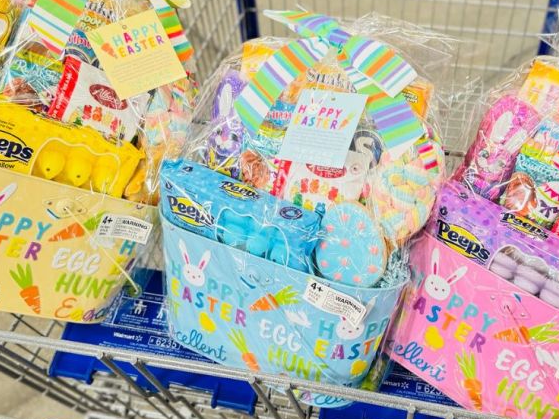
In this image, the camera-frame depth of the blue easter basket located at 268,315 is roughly 79.3 centimetres.
